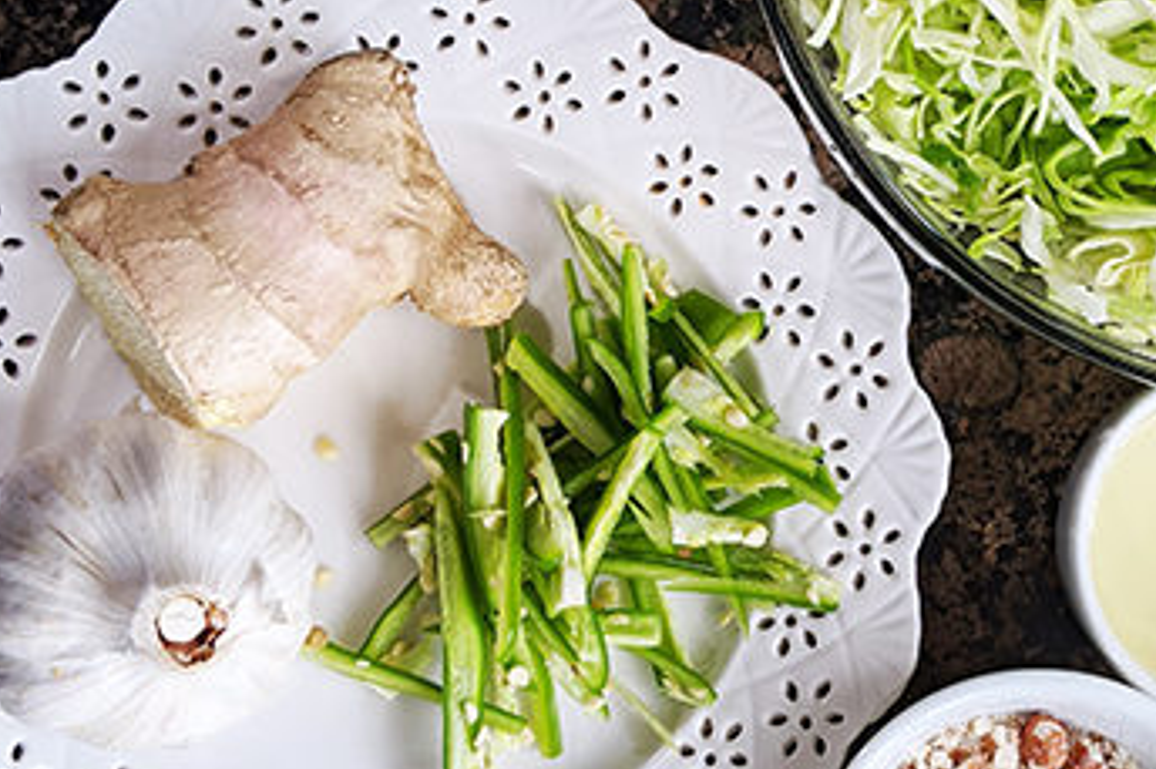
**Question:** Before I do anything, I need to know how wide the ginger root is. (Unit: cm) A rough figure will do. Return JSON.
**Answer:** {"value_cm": 4}

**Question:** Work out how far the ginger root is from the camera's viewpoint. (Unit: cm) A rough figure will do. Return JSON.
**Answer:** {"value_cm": 59}

